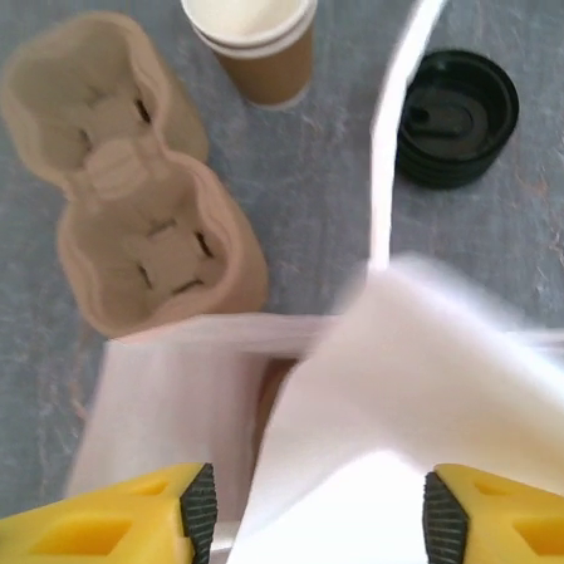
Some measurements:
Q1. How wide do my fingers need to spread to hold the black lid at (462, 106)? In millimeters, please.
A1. 76 mm

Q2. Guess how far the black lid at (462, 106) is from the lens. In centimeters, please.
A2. 35.5 cm

